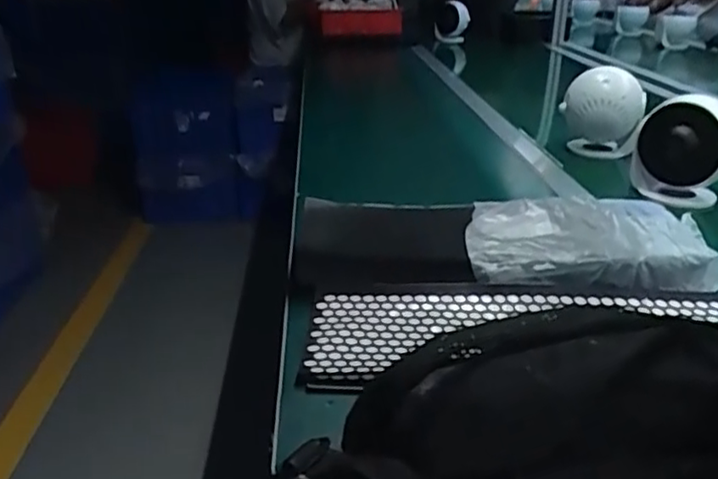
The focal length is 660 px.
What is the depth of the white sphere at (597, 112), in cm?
101.6
